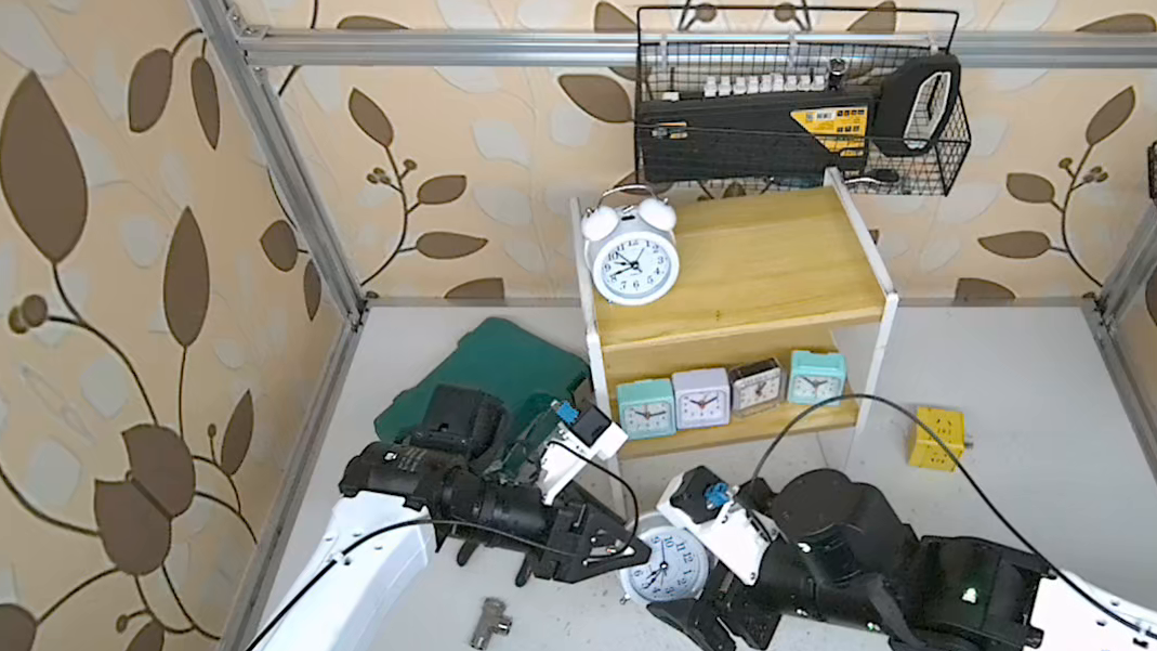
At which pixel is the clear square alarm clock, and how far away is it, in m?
(754, 388), 0.875 m
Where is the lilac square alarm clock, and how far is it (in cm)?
(702, 396), 86.0 cm
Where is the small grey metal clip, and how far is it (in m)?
(492, 619), 0.899 m
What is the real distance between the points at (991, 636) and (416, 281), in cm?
101.5
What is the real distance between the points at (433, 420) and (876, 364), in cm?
43.6
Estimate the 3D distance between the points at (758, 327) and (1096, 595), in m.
0.37
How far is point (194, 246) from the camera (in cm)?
90.2
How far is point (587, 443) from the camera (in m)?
0.68
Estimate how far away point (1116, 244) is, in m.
1.18
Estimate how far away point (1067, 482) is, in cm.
103.4
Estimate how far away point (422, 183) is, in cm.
109.6
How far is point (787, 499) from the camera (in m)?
0.53
